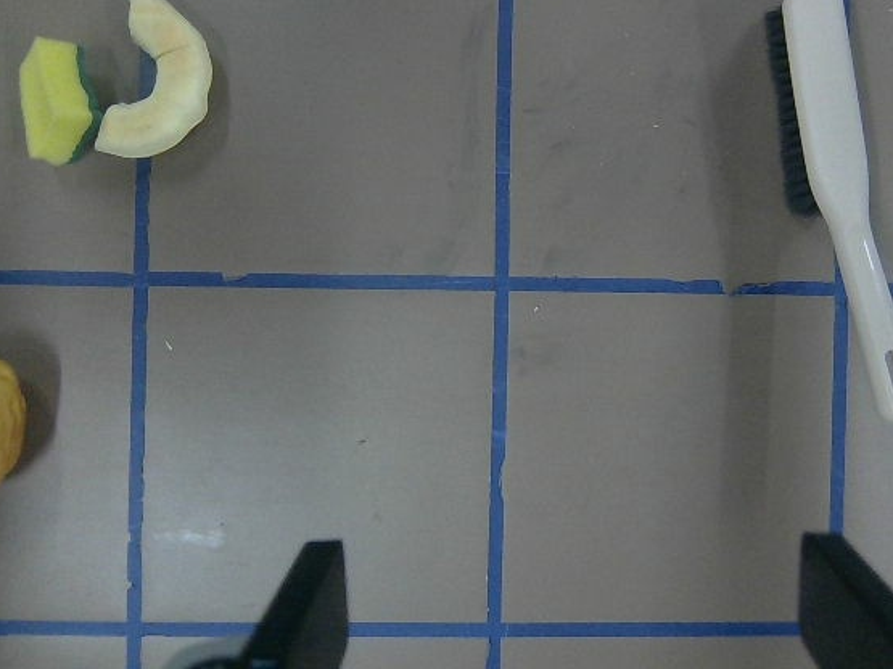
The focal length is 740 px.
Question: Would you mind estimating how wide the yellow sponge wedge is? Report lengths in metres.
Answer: Maybe 0.047 m.

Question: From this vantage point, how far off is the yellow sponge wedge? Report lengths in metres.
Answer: 0.467 m from the camera.

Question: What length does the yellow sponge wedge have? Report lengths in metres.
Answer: About 0.079 m, I think.

